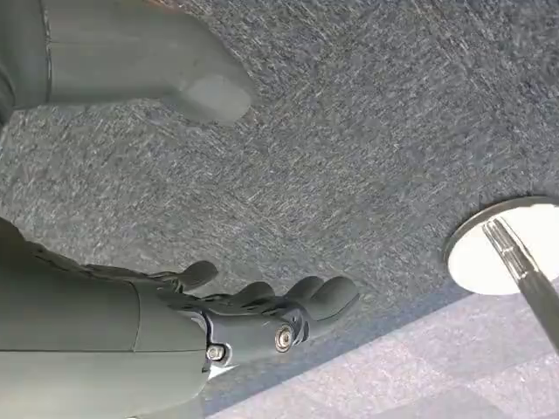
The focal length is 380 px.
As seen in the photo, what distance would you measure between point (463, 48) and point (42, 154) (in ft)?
2.71

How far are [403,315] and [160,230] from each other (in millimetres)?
714

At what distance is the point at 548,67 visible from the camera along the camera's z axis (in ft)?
2.23

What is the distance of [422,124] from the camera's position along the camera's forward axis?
0.74 metres

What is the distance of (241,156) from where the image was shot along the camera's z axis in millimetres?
771

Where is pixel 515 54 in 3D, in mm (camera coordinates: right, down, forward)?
(398, -263, 663)

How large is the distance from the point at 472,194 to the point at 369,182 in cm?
22.9

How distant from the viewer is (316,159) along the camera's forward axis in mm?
779

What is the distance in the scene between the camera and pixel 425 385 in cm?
132.7

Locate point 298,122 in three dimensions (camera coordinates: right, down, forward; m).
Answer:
(0.034, -0.166, 0.728)

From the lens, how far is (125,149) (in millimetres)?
754

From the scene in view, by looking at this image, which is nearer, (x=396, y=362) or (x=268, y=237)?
(x=268, y=237)

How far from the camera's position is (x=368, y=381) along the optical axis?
4.278 ft

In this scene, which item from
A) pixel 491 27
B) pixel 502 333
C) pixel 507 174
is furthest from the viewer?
pixel 502 333

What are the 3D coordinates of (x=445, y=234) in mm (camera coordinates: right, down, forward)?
(388, 59, 910)

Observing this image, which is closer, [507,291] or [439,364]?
[507,291]

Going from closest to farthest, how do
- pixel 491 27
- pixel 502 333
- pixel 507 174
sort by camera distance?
pixel 491 27 → pixel 507 174 → pixel 502 333

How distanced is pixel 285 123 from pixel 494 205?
0.51m

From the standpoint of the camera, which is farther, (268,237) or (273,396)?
(273,396)

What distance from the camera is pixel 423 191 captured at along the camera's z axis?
0.83 metres

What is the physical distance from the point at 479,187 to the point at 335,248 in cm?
33.7

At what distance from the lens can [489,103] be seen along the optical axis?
0.72m

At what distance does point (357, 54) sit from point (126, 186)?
0.54 metres
